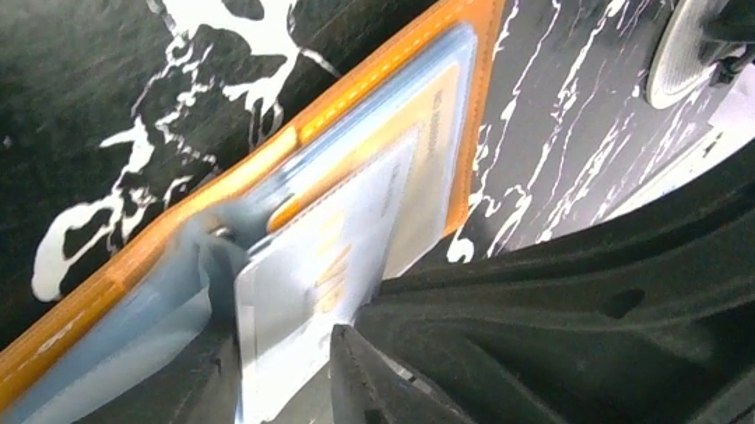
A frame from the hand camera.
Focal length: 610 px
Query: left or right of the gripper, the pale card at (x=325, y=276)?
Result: right
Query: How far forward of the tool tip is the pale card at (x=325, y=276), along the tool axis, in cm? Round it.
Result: 1 cm
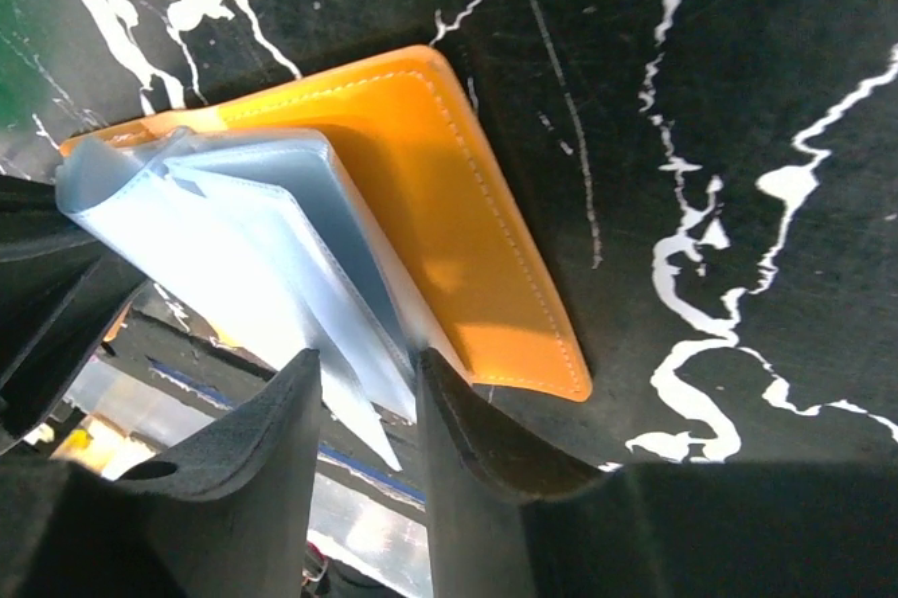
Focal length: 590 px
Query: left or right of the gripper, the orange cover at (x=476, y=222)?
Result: right
